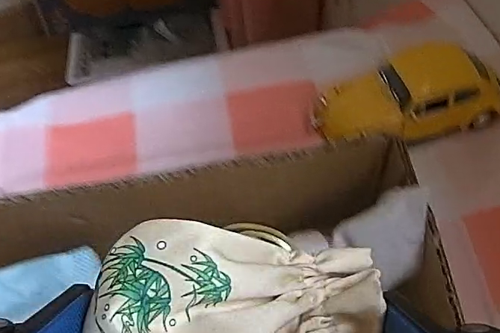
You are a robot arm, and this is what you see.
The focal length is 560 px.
Which side of the yellow toy car, right or left from the camera's view, is nearer to the cream drawstring pouch for a hand to reach in?
Left.
Between saying the yellow toy car is on the photo's right and saying it is on the photo's left, which is accurate, the first or the second?
The first.
